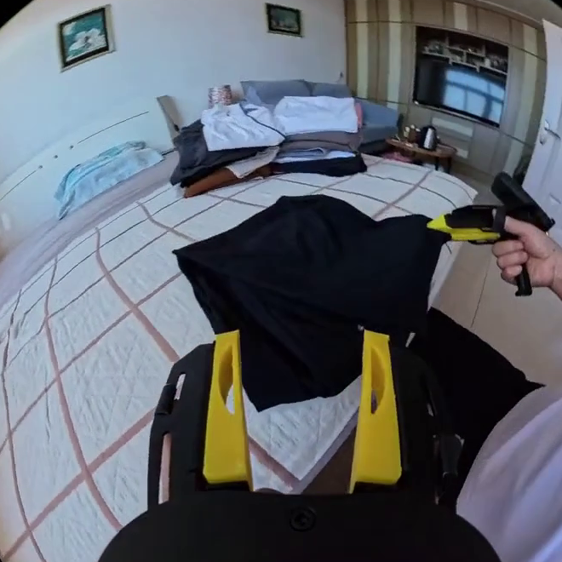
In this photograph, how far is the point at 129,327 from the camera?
339 mm

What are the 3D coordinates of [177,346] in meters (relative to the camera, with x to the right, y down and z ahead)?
(-0.140, 0.083, 0.296)

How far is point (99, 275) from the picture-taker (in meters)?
0.486

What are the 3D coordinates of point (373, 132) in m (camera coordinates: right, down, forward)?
(0.910, -1.588, 2.175)

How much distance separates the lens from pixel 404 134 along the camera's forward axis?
7.204 ft

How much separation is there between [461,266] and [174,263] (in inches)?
65.77

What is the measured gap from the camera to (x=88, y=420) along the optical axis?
22.2cm

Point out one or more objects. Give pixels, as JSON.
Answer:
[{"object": "pants", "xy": [306, 285]}]

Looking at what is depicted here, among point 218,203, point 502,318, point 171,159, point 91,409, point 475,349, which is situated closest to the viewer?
point 91,409

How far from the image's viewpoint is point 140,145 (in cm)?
161.7

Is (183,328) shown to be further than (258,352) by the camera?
Yes

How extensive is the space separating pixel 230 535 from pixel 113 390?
0.321 metres

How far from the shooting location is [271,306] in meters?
0.313

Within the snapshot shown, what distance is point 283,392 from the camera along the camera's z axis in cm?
23.3

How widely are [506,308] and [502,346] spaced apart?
1.049 ft

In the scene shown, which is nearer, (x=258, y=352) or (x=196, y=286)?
(x=258, y=352)

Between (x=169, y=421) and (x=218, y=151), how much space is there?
2.564ft

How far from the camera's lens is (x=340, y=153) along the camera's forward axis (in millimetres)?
726
